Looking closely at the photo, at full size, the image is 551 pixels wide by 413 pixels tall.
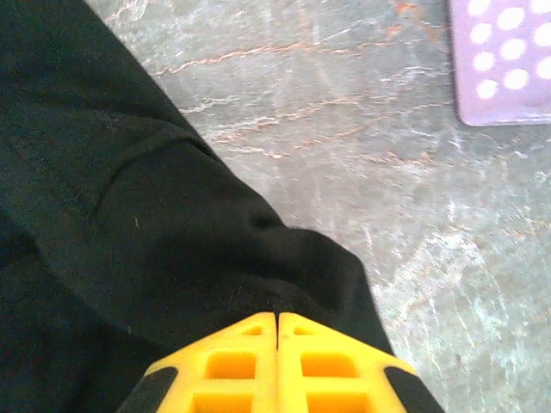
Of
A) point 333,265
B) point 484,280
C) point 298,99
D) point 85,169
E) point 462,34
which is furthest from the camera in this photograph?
point 484,280

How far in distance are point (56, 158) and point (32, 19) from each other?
4.7 centimetres

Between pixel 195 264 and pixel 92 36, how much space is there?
3.46 inches

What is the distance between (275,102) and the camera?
0.155m

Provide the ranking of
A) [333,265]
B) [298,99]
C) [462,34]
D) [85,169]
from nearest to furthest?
[85,169] → [333,265] → [298,99] → [462,34]

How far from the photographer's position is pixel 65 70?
0.114 metres

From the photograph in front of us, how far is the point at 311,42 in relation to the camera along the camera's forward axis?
16.3cm

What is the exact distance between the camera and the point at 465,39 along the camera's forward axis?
0.187m

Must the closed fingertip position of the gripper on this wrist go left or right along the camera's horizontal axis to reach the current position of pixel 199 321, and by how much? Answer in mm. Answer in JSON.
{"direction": "left", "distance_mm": 27}

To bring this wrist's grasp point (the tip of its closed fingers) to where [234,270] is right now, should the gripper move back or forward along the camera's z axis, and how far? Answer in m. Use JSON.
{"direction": "forward", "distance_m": 0.030}

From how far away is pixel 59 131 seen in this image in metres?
0.110

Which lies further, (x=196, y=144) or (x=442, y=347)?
(x=442, y=347)

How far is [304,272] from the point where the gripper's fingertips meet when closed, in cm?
4.1

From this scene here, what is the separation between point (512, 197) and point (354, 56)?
14.5 cm

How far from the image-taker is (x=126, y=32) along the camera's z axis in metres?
0.131

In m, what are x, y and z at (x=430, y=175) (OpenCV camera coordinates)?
(0.087, -0.016, 0.193)

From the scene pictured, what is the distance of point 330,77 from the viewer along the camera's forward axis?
0.167 m

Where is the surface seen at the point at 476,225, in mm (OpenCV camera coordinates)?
(123, 14, 208)

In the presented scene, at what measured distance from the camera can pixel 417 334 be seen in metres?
0.189

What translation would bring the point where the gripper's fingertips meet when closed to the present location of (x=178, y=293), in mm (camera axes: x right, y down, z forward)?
(-36, -3, 25)

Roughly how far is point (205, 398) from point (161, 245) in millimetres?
65

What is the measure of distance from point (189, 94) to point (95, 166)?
50 millimetres

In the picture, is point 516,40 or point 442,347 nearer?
point 516,40

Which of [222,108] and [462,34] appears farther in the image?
[462,34]

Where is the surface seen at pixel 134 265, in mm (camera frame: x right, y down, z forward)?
(-49, 21, 113)

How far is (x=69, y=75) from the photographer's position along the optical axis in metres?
0.114

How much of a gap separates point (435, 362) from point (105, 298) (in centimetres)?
18.1
